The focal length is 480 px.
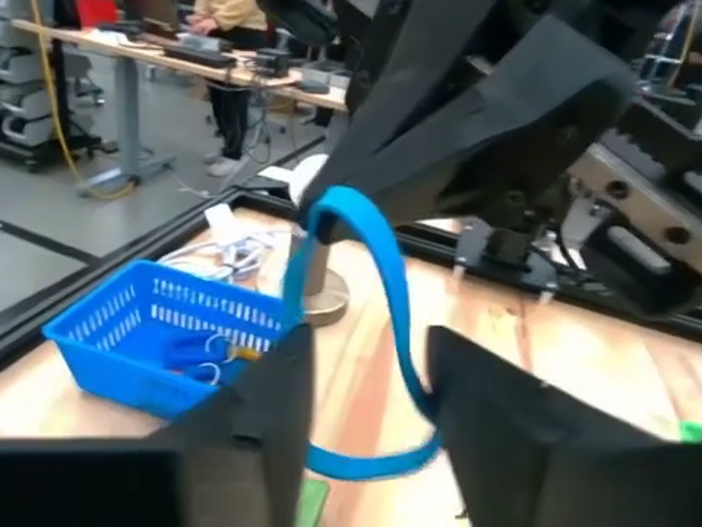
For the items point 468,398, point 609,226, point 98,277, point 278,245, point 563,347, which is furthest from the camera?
point 278,245

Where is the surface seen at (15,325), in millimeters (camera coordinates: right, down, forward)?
(-263, 49, 356)

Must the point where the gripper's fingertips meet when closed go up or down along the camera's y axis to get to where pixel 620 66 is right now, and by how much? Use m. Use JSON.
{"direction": "up", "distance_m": 0.066}

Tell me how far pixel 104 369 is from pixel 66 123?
2769 mm

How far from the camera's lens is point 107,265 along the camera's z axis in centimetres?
45.0

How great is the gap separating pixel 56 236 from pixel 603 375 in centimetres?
218.2

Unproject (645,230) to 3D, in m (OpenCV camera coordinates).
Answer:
(0.086, -0.010, 0.141)

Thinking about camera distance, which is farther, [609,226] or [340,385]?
[340,385]

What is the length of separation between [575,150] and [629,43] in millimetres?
33

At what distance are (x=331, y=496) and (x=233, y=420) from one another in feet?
0.897

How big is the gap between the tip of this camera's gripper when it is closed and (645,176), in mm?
93

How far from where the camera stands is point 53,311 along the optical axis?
380 mm

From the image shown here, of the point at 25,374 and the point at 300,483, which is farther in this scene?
the point at 25,374

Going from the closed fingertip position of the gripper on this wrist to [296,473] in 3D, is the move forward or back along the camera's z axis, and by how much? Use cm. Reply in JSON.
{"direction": "back", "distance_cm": 2.6}

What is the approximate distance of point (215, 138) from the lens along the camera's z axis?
11.684ft

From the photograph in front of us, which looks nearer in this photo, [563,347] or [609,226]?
[609,226]

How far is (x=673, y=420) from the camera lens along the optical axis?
1.428ft

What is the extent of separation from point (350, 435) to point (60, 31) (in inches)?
92.10

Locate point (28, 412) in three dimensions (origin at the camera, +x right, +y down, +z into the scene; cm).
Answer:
(-22.2, 10.2, 31.2)

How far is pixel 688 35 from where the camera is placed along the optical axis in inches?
135.28

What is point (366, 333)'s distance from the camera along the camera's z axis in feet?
1.518

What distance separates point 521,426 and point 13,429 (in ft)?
1.147

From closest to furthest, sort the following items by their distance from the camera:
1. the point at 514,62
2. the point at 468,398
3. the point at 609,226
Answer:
the point at 468,398 → the point at 514,62 → the point at 609,226

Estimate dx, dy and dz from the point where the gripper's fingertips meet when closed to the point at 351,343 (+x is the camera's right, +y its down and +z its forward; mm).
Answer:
(-5, 55, 335)

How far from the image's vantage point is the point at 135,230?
2179 mm

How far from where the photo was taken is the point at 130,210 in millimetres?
2353

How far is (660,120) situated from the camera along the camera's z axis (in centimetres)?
13.0
